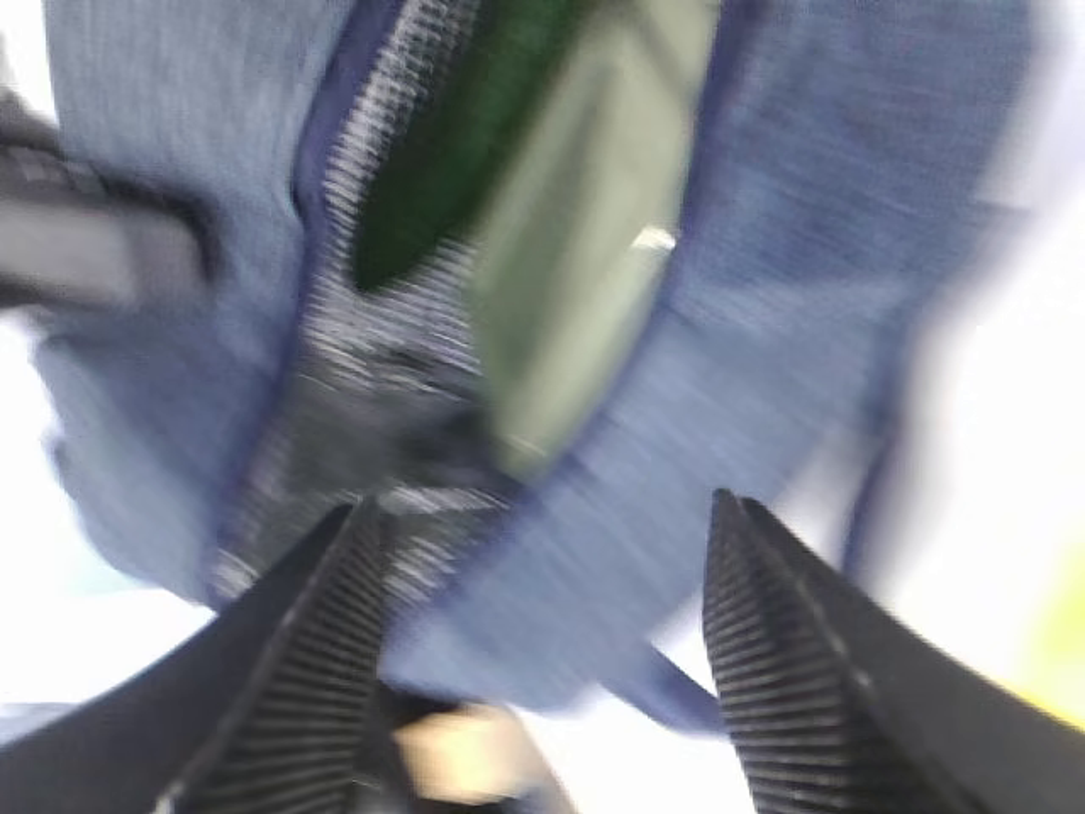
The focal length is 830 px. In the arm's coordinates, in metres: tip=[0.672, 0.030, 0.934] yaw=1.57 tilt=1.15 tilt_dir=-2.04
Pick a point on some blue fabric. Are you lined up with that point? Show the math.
Blue fabric: at (797, 334)
Spot straight below the gripper: (1071, 489)
Offset right in the image ≈ -0.015 m
Offset up in the image ≈ 0.034 m
Image right, in the arm's axes = (cos(yaw), sin(yaw)) = (cos(1.57), sin(1.57)) = (0.001, 1.000)
Image up, in the arm's axes = (-sin(yaw), cos(yaw)) = (-1.000, 0.001)
Move = offset right × image right + offset up × image up = -0.015 × (0.001, 1.000) + 0.034 × (-1.000, 0.001) = (-0.034, -0.015) m
Target = tip + move = (0.672, 0.030) + (-0.034, -0.015) = (0.638, 0.015) m
Length of the move = √((-0.034)² + (-0.015)²) = 0.037 m
Lined up (within 0.02 m)? 0.037 ≥ 0.02, so no
